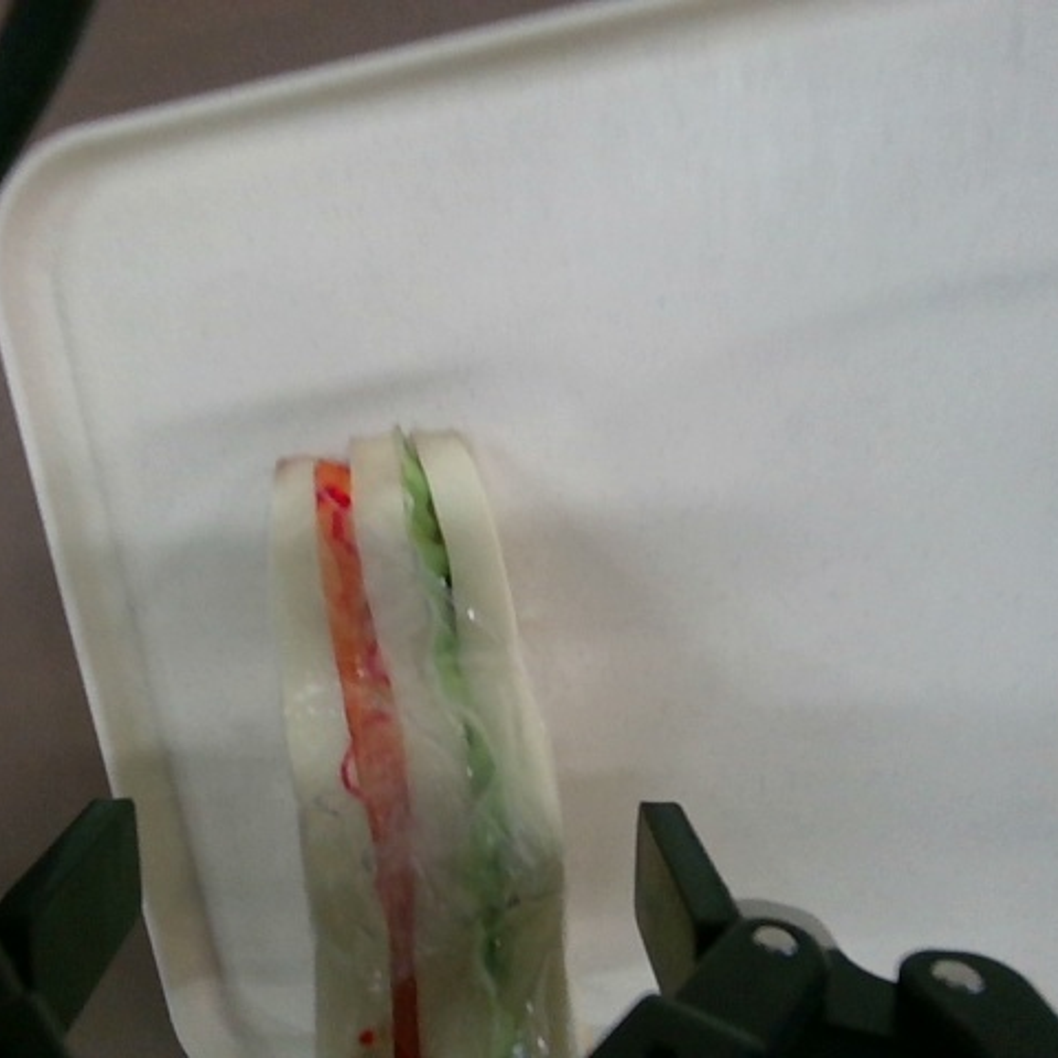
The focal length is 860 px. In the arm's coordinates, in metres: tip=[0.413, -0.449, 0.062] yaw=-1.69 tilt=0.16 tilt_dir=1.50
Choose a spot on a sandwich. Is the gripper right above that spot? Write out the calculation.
Sandwich: pixel (422, 730)
Going straight down, the gripper lands at: (394, 814)
Gap right in the picture ≈ 0.005 m
Gap up in the picture ≈ 0.016 m
Picture right, in the arm's axes = (cos(yaw), sin(yaw)) = (cos(-1.69), sin(-1.69)) = (-0.119, -0.993)
Picture up, in the arm's axes = (-sin(yaw), cos(yaw)) = (0.993, -0.119)
Move = gap right · picture right + gap up · picture up = 0.005 · (-0.119, -0.993) + 0.016 · (0.993, -0.119) = (0.015, -0.007) m
Target = tip + move = (0.413, -0.449) + (0.015, -0.007) = (0.428, -0.456) m
Distance to move = √(0.015² + (-0.007)²) = 0.017 m
Lined up (within 0.02 m)? 0.017 < 0.02, so yes
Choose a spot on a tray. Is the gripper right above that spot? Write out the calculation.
Tray: pixel (807, 331)
Going straight down, the gripper lands at: (394, 814)
Gap right in the picture ≈ 0.084 m
Gap up in the picture ≈ 0.092 m
Picture right, in the arm's axes = (cos(yaw), sin(yaw)) = (cos(-1.69), sin(-1.69)) = (-0.119, -0.993)
Picture up, in the arm's axes = (-sin(yaw), cos(yaw)) = (0.993, -0.119)
Move = gap right · picture right + gap up · picture up = 0.084 · (-0.119, -0.993) + 0.092 · (0.993, -0.119) = (0.081, -0.094) m
Target = tip + move = (0.413, -0.449) + (0.081, -0.094) = (0.494, -0.543) m
Distance to move = √(0.081² + (-0.094)²) = 0.124 m
Lined up (within 0.02 m)? 0.124 ≥ 0.02, so no
